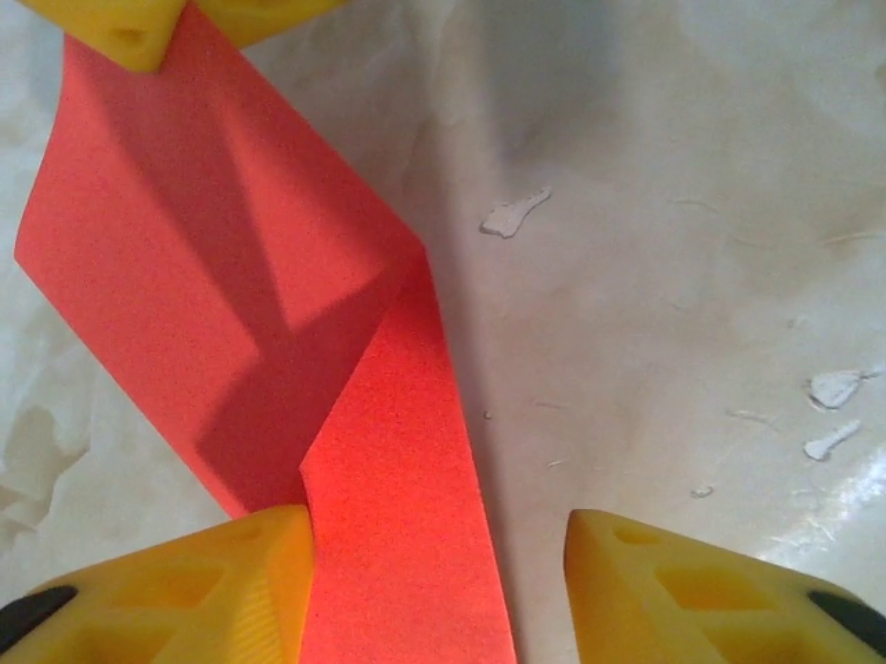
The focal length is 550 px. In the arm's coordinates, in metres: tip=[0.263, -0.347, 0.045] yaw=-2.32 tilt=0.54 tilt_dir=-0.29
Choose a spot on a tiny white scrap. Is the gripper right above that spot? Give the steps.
Tiny white scrap: pixel (820, 448)
Where the gripper would land: (474, 490)
Gap right in the image ≈ 0.069 m
Gap up in the image ≈ 0.012 m
Image right, in the arm's axes = (cos(yaw), sin(yaw)) = (cos(-2.32), sin(-2.32)) = (-0.681, -0.732)
Image up, in the arm's axes = (-sin(yaw), cos(yaw)) = (0.732, -0.681)
Move = gap right × image right + gap up × image up = 0.069 × (-0.681, -0.732) + 0.012 × (0.732, -0.681) = (-0.038, -0.059) m
Target = tip + move = (0.263, -0.347) + (-0.038, -0.059) = (0.225, -0.406) m
Distance to move = √((-0.038)² + (-0.059)²) = 0.070 m
Lined up (within 0.02 m)? 0.070 ≥ 0.02, so no
